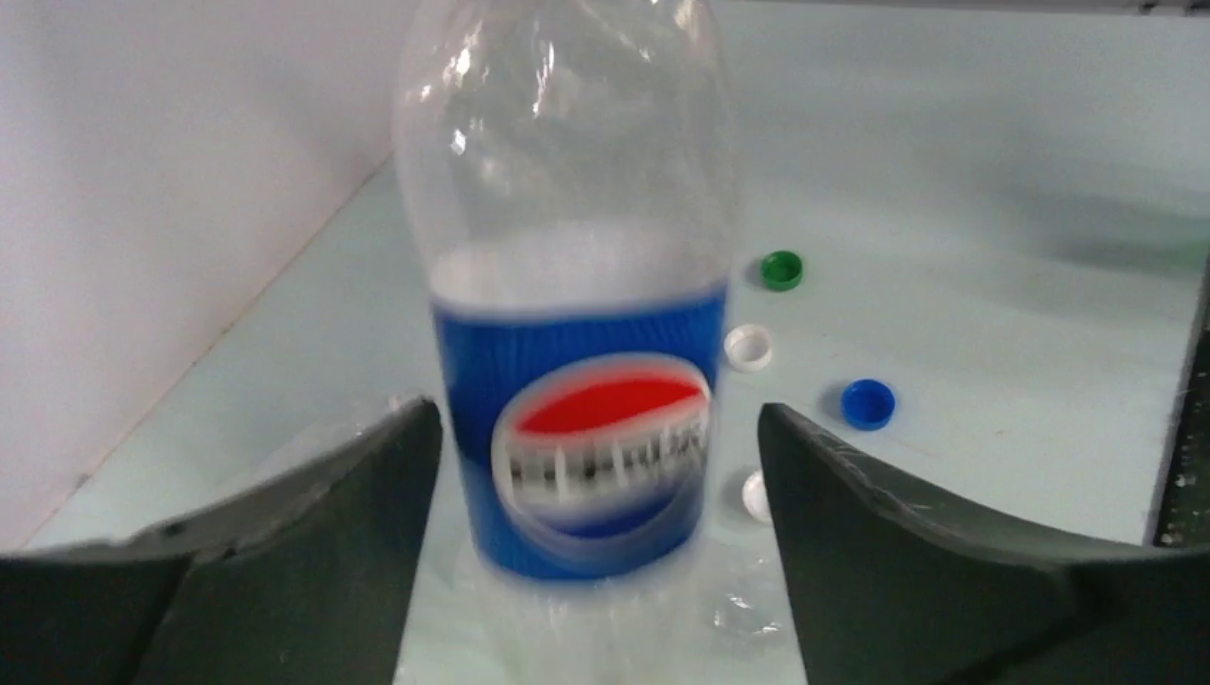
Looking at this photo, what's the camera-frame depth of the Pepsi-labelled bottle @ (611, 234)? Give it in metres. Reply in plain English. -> The Pepsi-labelled bottle @ (611, 234) appears at a camera distance of 0.120 m.
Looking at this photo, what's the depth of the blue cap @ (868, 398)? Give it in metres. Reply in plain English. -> The blue cap @ (868, 398) appears at a camera distance of 0.375 m.
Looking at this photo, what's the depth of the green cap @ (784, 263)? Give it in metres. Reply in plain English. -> The green cap @ (784, 263) appears at a camera distance of 0.448 m.
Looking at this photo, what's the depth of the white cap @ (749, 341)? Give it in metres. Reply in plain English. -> The white cap @ (749, 341) appears at a camera distance of 0.421 m.
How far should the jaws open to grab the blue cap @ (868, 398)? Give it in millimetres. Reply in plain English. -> The real width of the blue cap @ (868, 398) is roughly 30 mm.
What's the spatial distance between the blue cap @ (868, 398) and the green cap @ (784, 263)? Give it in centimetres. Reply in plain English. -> The estimated distance from the green cap @ (784, 263) to the blue cap @ (868, 398) is 12.2 cm.
